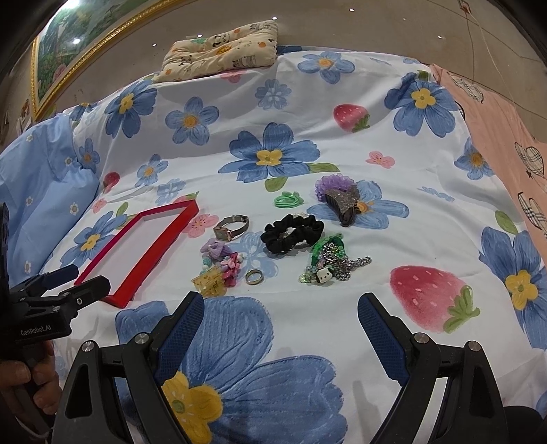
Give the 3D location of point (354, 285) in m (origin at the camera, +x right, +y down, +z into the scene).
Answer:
(0.093, 0.073, 0.225)

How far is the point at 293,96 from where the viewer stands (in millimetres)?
589

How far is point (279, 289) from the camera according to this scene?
0.811ft

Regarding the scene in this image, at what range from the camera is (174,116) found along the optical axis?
59.9 centimetres

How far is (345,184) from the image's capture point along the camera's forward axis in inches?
15.13

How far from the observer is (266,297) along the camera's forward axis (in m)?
0.220

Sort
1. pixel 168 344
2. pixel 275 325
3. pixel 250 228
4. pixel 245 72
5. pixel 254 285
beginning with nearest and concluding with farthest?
pixel 168 344, pixel 275 325, pixel 254 285, pixel 250 228, pixel 245 72

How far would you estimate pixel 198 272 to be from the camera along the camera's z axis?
11.76 inches

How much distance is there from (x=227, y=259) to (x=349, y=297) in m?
0.175

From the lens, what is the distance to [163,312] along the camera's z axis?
205 mm

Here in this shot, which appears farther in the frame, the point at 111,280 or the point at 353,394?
the point at 111,280

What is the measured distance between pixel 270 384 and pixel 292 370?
0.023 metres

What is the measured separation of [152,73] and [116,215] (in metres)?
0.621

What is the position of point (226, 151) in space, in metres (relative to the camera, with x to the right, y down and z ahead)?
(-0.152, -0.228, 0.650)

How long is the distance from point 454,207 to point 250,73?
663mm

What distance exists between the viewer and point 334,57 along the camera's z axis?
538mm

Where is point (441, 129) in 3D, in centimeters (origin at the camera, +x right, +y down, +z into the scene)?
(46.9, -27.2, 42.3)

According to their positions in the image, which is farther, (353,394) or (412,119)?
(412,119)

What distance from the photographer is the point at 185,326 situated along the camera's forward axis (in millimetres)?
84

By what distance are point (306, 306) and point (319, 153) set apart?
472 millimetres

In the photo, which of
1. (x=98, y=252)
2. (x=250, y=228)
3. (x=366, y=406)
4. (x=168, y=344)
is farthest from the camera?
(x=98, y=252)

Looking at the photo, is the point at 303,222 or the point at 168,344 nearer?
the point at 168,344

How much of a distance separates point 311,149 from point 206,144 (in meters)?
0.334
